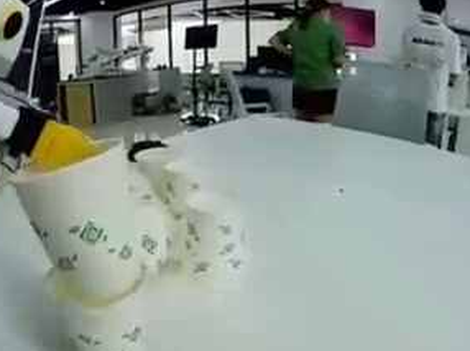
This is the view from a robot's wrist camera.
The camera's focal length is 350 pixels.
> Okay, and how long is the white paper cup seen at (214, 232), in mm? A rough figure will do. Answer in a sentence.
It comes to about 96 millimetres.
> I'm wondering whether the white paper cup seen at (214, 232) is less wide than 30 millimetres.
no
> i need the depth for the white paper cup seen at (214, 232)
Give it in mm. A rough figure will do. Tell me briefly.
Close to 322 millimetres.
